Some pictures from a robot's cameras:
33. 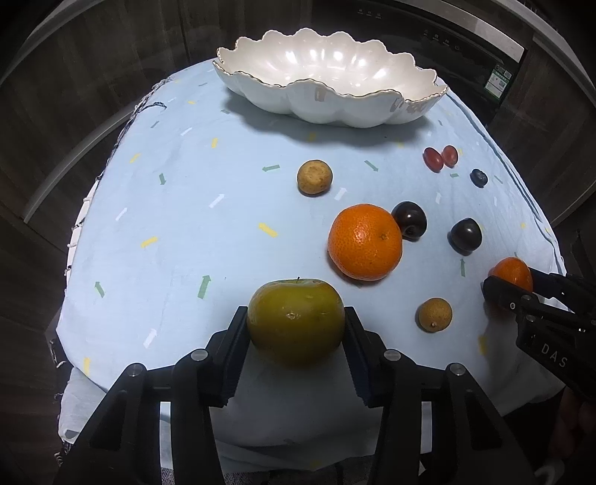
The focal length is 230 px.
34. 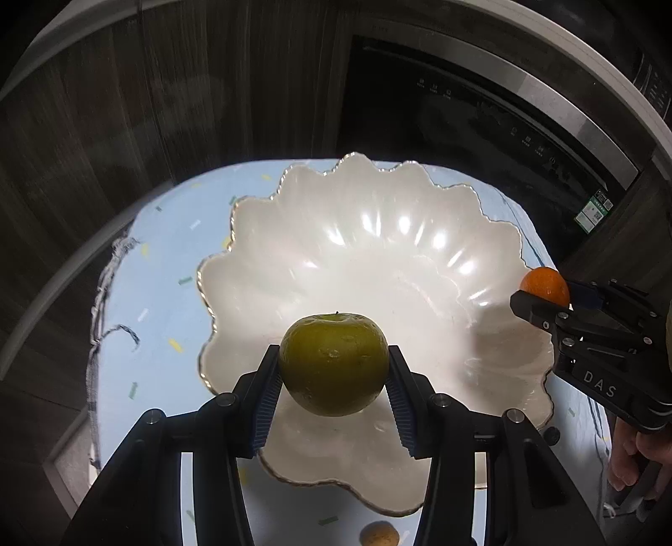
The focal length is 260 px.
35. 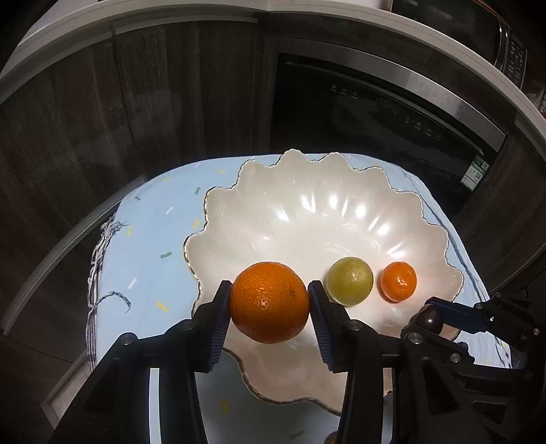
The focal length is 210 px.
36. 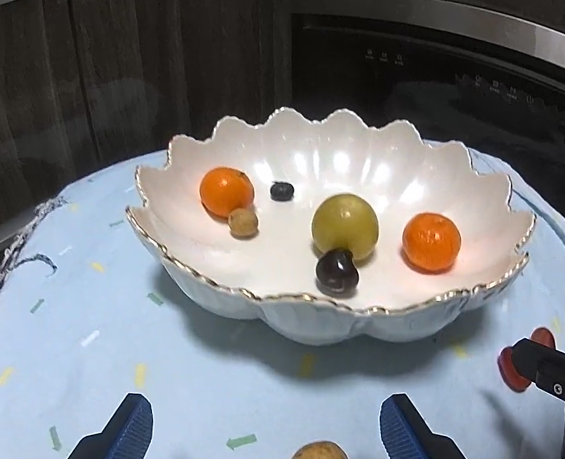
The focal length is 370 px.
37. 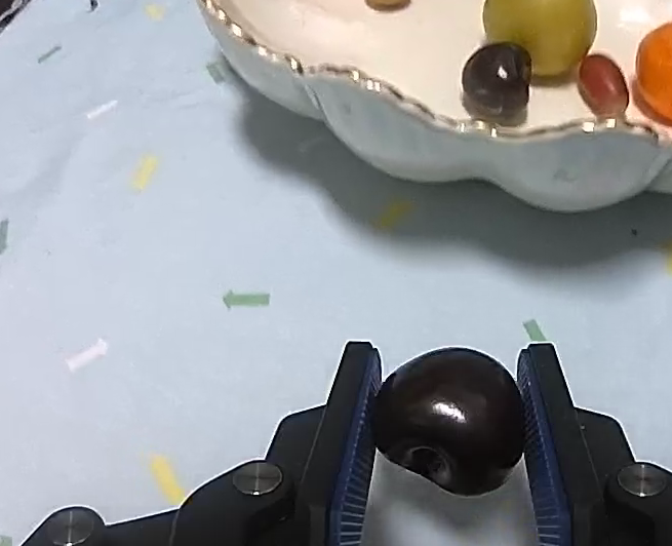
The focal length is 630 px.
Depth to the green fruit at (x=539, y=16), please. 9 inches
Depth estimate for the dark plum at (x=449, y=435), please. 4 inches
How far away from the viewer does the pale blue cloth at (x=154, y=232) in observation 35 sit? 9 inches
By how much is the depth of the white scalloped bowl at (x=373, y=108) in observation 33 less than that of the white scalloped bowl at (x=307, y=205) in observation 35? 4 inches
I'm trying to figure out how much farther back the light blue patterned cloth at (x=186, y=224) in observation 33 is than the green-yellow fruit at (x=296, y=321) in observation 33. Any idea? 3 inches
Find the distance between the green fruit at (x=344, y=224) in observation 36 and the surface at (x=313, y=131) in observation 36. 6 inches
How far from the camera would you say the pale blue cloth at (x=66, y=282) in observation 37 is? 8 inches
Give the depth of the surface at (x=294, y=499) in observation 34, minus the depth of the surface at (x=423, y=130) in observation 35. -7 inches
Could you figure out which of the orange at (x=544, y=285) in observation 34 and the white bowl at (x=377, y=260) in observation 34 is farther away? the white bowl
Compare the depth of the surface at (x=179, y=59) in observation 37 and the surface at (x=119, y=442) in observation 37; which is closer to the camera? the surface at (x=119, y=442) in observation 37
